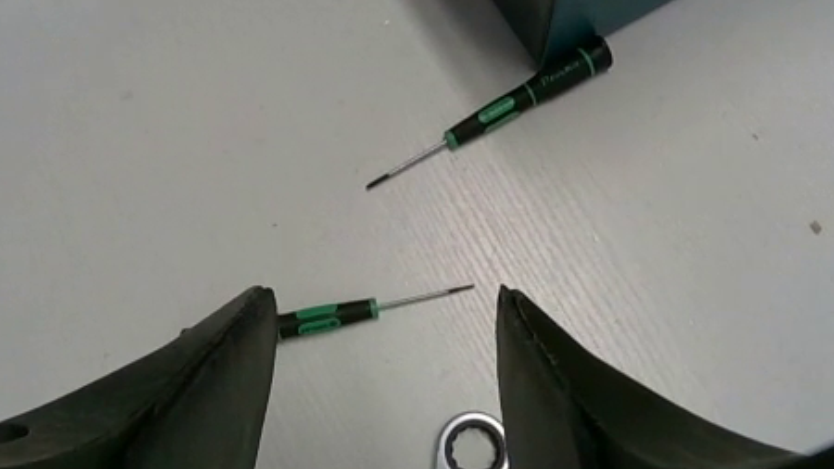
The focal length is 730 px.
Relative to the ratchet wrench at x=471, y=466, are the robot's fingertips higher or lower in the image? Higher.
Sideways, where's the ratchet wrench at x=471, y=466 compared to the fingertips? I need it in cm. Right by 3 centimeters.
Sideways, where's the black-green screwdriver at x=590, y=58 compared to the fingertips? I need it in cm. Right by 10 centimeters.
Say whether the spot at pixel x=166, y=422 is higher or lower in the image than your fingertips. Lower.
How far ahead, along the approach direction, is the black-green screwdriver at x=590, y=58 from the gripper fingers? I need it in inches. 9 inches.
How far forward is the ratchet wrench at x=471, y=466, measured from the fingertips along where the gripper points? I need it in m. 0.05 meters.
